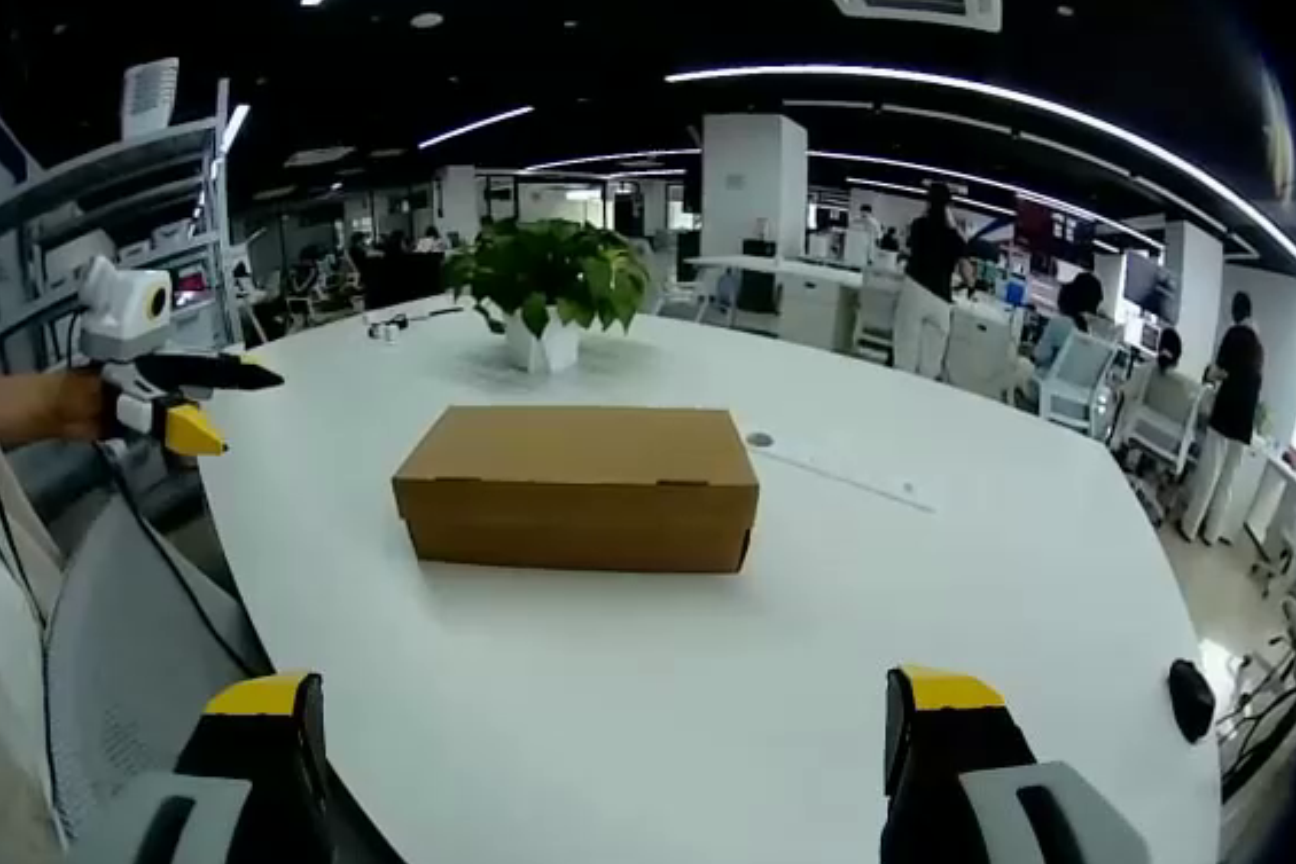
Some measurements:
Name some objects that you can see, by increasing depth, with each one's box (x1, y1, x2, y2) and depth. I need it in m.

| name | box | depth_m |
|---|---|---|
| brown cardboard box | [392, 406, 759, 573] | 0.365 |
| green potted plant | [443, 220, 649, 371] | 0.770 |
| white office chair | [945, 309, 1016, 401] | 2.099 |
| white office chair | [853, 268, 901, 364] | 2.585 |
| white desk | [688, 254, 862, 351] | 2.876 |

